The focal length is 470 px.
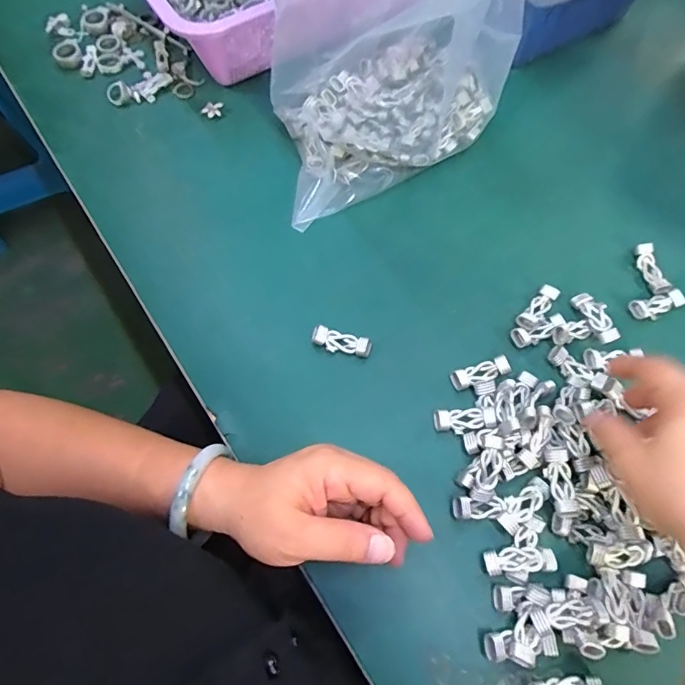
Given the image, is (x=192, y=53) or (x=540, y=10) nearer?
(x=540, y=10)

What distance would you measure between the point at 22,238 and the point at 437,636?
136.9cm

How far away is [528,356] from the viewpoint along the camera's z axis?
360 mm

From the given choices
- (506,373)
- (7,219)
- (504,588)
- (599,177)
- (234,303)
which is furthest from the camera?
(7,219)

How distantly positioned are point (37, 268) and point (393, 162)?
3.898 feet

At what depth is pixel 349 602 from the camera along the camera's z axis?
11.83 inches

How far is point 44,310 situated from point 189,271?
1090mm

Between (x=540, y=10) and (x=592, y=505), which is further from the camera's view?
(x=540, y=10)

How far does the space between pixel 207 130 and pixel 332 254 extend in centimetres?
17.5

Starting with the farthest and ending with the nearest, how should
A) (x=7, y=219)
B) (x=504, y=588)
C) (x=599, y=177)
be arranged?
(x=7, y=219) → (x=599, y=177) → (x=504, y=588)

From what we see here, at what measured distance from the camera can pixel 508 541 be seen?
31.3 centimetres

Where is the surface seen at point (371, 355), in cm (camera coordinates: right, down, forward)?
(2.3, 1.0, 36.5)

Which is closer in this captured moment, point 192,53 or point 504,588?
point 504,588

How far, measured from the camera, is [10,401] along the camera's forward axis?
325 mm

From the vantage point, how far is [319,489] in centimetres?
26.6

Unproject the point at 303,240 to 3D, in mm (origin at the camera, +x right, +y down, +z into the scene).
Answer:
(-34, -88, 405)

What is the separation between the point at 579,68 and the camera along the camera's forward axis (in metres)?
0.48

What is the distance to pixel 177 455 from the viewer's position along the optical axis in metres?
0.31

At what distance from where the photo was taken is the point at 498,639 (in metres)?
0.29

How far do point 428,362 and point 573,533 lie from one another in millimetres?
152

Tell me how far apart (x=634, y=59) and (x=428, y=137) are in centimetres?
26.7

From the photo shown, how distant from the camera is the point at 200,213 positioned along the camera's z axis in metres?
0.42

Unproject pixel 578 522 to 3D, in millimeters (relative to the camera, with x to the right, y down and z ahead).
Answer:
(160, 122, 316)
